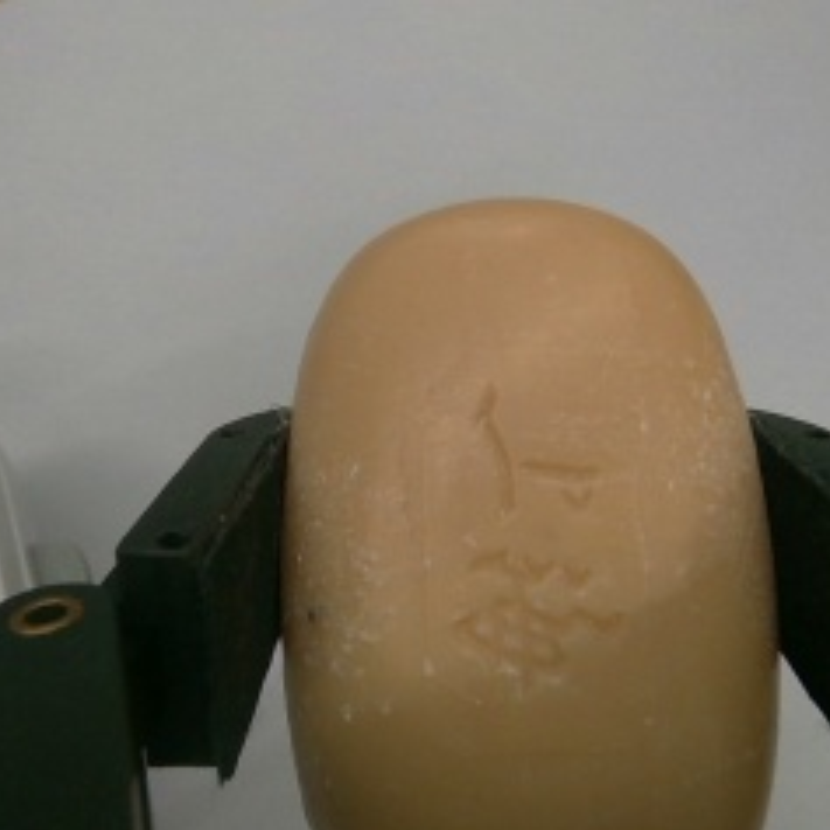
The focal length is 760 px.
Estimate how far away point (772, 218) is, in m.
0.258
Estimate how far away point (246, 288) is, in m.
0.235
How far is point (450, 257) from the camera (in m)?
0.085
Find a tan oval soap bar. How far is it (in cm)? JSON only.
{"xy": [530, 586], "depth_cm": 7.0}
